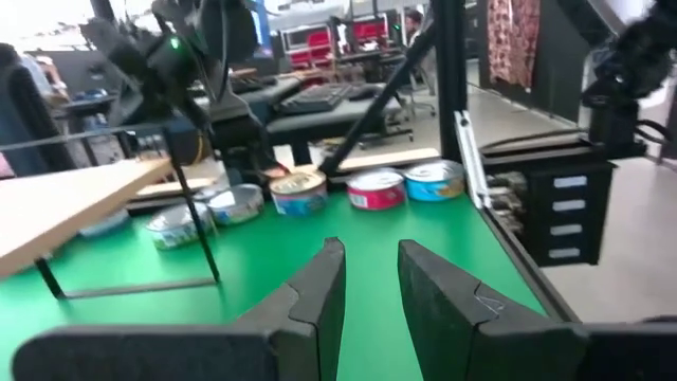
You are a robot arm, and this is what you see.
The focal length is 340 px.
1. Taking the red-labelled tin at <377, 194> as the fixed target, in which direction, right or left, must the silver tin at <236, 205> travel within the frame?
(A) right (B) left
A
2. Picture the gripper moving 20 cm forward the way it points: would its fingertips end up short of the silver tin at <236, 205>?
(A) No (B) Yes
B
